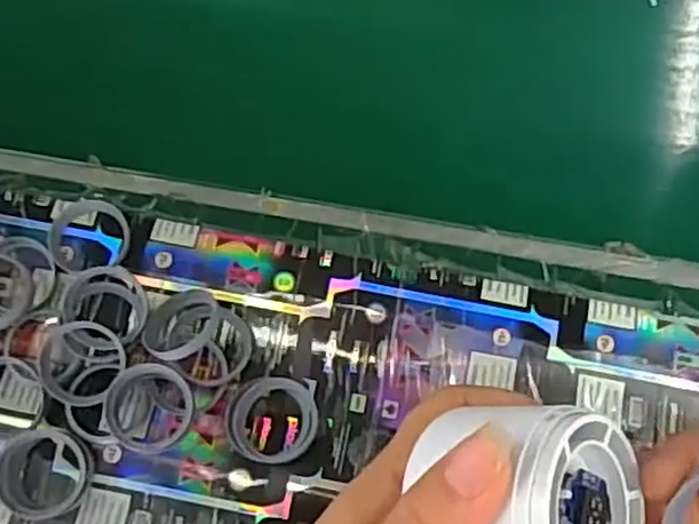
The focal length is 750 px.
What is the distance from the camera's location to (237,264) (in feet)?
1.879

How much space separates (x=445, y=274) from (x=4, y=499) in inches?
13.95

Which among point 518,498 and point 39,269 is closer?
point 518,498

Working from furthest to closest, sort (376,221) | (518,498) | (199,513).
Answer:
(376,221), (199,513), (518,498)

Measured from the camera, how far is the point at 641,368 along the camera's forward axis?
54.4 centimetres

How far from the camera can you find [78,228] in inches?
22.83

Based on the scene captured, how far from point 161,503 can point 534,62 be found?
52.2 cm

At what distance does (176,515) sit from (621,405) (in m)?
0.331

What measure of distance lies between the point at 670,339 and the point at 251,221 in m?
0.328

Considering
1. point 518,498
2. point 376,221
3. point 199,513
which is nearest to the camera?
point 518,498

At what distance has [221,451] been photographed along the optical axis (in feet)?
1.759

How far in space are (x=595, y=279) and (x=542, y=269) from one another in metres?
0.041

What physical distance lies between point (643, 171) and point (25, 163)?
0.552 m

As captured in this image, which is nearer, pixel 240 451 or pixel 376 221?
pixel 240 451

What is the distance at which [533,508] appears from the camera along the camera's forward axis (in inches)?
7.51

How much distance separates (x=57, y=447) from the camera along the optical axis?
542 millimetres

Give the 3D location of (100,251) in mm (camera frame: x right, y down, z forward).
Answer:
(-188, -7, 572)

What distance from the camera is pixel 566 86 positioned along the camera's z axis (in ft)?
2.386

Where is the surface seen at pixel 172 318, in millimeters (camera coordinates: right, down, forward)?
(-132, 43, 562)

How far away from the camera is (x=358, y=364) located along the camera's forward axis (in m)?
0.552

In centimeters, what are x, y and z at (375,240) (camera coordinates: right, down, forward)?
(2.1, -1.5, 57.9)

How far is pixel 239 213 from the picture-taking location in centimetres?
58.7
